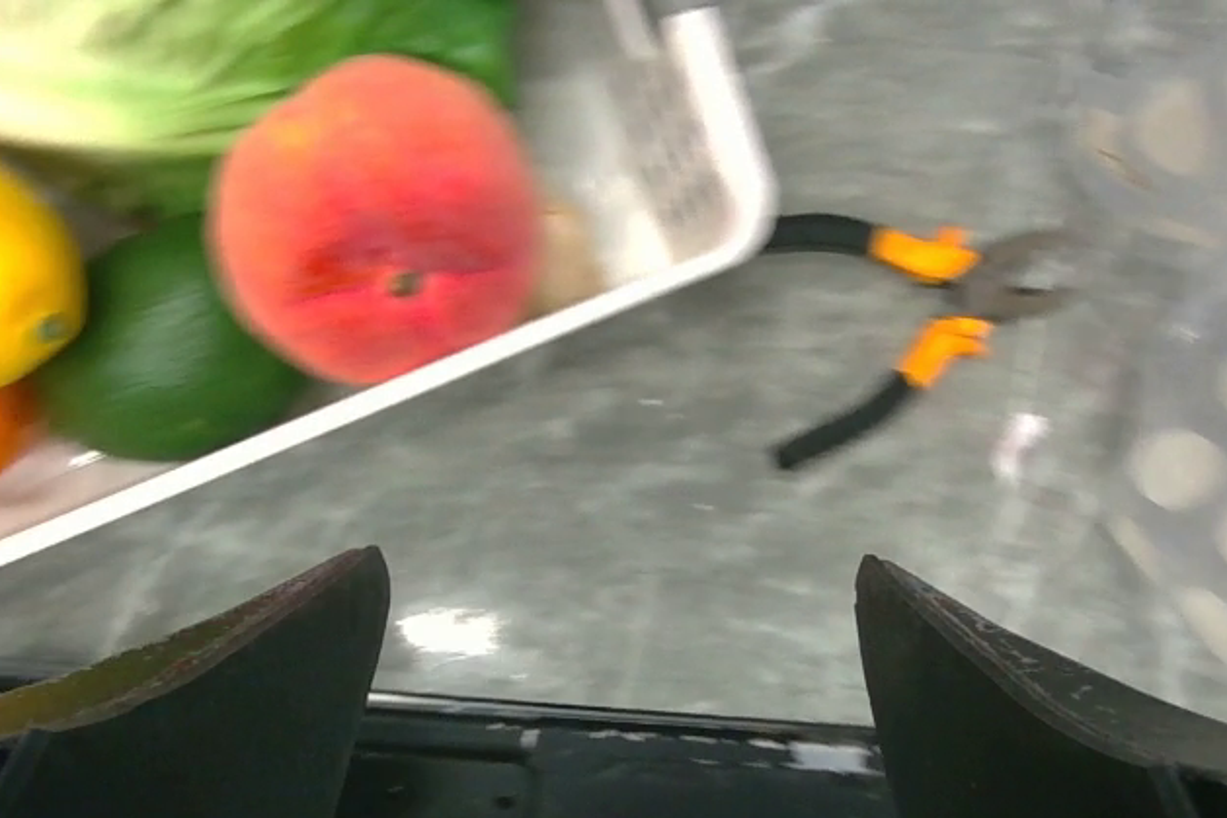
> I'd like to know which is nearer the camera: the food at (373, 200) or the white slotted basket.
food
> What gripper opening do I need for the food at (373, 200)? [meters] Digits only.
0.076
